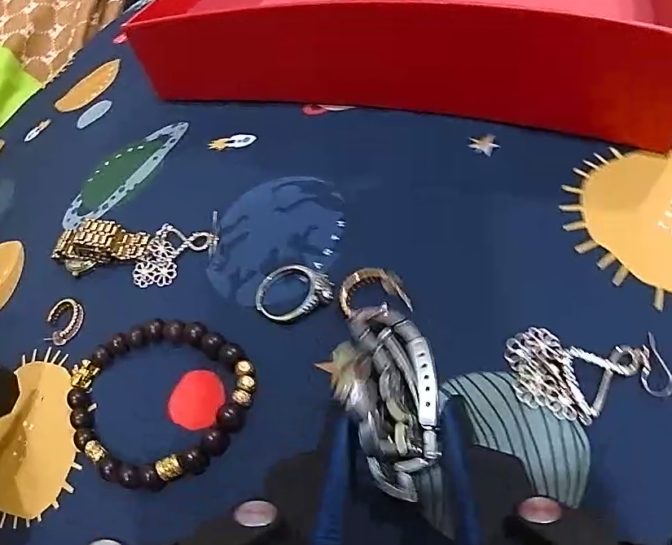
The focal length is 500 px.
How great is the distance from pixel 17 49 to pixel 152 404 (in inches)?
16.47

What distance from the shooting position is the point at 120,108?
261 mm

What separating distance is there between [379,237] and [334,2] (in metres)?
0.084

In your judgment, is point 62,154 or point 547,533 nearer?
point 547,533

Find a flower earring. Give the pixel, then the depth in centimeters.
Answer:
[567,370], 12.0 centimeters

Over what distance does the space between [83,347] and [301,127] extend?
122 mm

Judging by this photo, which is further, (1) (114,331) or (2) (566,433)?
(1) (114,331)

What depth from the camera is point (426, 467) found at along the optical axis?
11.1cm

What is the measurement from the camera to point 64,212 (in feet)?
0.719

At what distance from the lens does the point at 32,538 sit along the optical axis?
0.130 meters

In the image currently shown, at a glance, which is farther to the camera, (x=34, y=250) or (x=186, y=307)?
(x=34, y=250)

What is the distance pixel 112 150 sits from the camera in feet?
0.777

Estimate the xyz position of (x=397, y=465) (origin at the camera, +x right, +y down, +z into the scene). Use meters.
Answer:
(0.014, 0.046, 0.112)

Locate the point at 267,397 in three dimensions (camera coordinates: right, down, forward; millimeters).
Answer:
(-20, 35, 140)

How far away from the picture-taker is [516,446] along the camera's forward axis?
113 millimetres

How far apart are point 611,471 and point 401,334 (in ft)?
0.212

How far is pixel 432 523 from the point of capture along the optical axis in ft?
0.358

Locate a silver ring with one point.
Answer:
(292,294)

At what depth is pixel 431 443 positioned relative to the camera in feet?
0.360

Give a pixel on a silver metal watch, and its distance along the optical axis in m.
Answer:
(396,374), 0.124 m
